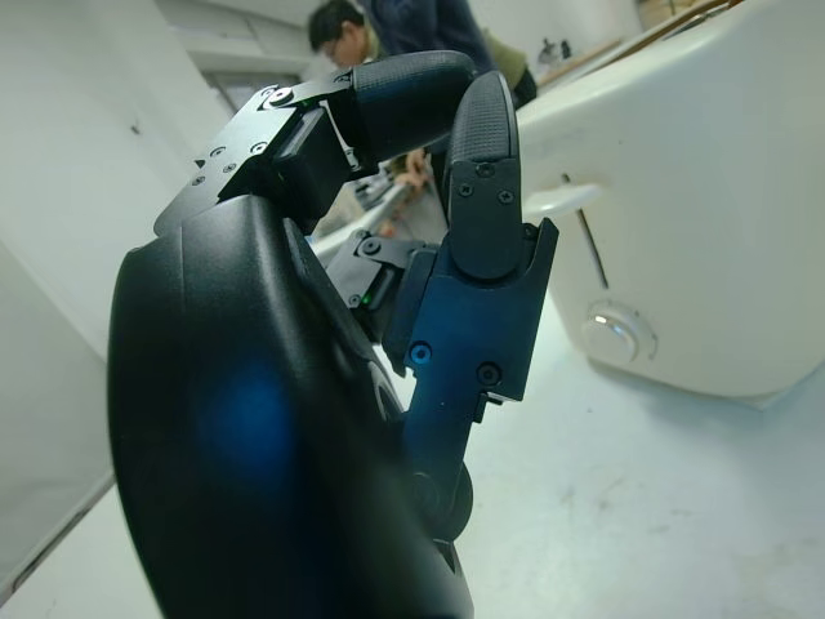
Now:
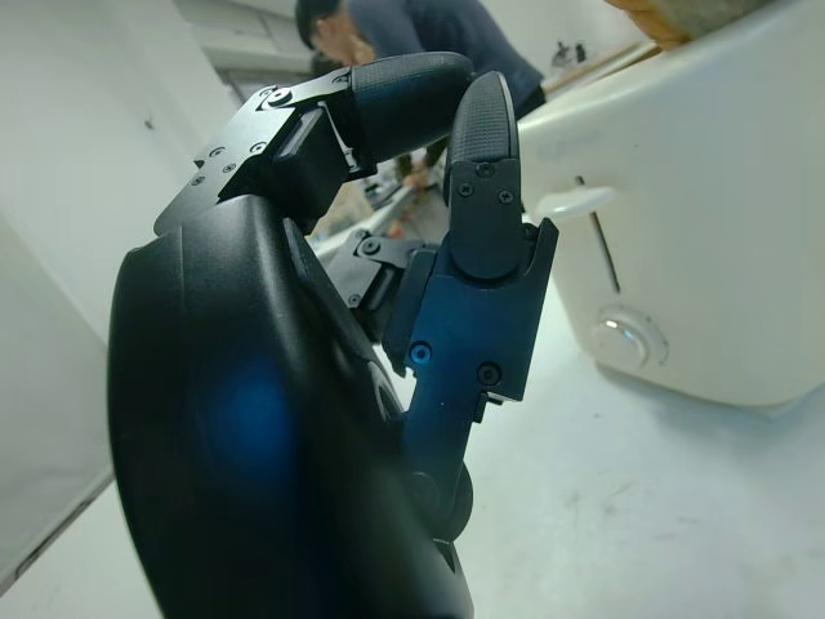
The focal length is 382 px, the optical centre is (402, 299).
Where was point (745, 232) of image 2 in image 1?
[730, 226]
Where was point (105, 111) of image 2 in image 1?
[90, 117]
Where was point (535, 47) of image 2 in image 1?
[523, 44]
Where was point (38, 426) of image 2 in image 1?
[31, 437]
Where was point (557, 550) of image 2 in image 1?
[553, 546]
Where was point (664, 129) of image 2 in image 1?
[647, 125]
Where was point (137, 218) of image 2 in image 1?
[126, 224]
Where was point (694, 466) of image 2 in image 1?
[686, 458]
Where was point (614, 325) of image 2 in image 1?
[603, 321]
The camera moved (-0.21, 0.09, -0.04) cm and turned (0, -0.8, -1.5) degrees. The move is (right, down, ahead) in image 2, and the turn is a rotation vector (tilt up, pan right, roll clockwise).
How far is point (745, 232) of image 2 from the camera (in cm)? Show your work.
In image 1: (730, 226)
Lens distortion: small
Without the rotation = (730, 226) rotated by (0, 0.8, 1.5) degrees = (741, 234)
Shift in x = 741 - 745 = -4 px, too small to triangulate
Estimated depth: about 14.8 cm
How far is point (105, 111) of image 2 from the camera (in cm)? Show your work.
In image 1: (90, 117)
Lens distortion: small
Without the rotation = (90, 117) rotated by (0, 0.8, 1.5) degrees = (104, 111)
Shift in x = 104 - 105 = -1 px, too small to triangulate
Estimated depth: about 181.4 cm
